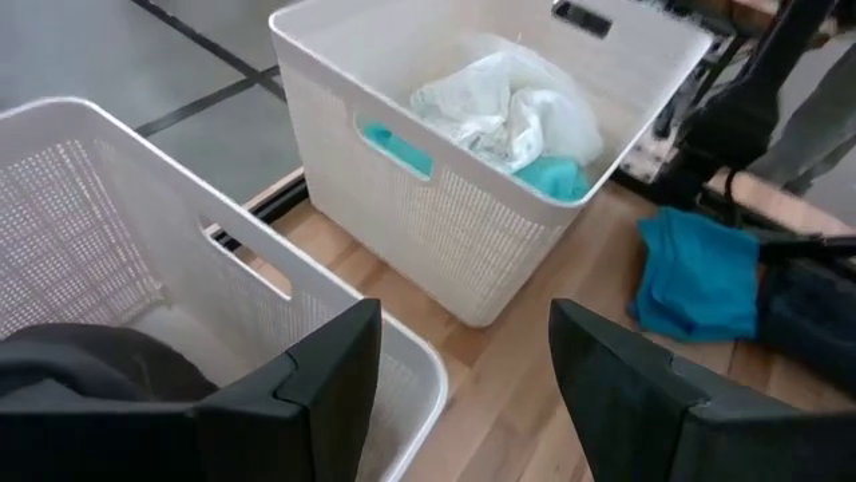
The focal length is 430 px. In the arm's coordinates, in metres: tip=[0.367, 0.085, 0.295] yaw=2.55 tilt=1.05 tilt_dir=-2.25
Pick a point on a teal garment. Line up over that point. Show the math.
Teal garment: pixel (554, 174)
Spot straight below the gripper: (427, 430)
Offset right in the image ≈ 0.149 m
Offset up in the image ≈ 0.300 m
Image right, in the arm's axes = (cos(yaw), sin(yaw)) = (cos(2.55), sin(2.55)) = (-0.830, 0.558)
Image up, in the arm's axes = (-sin(yaw), cos(yaw)) = (-0.558, -0.830)
Move = offset right × image right + offset up × image up = 0.149 × (-0.830, 0.558) + 0.300 × (-0.558, -0.830) = (-0.291, -0.166) m
Goal = tip + move = (0.367, 0.085) + (-0.291, -0.166) = (0.076, -0.081) m
Distance to move = √((-0.291)² + (-0.166)²) = 0.335 m
Lined up before moving (within 0.02 m)? 0.335 ≥ 0.02, so no
